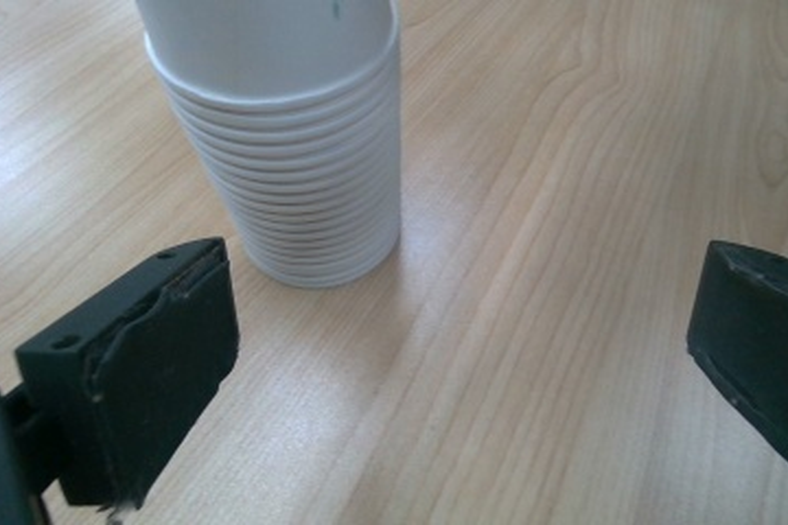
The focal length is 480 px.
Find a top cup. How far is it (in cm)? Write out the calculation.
Pixel: (270, 53)
Endpoints: (154, 54), (384, 54)
Apparent size = 384 - 154 = 230 px
Actual size ≈ 5.9 cm
Depth = focal length * actual size / apparent size = 480 * 5.9 / 230 = 12.3 cm
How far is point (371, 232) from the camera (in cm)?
18.8
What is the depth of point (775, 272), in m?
0.07
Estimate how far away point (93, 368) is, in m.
0.06
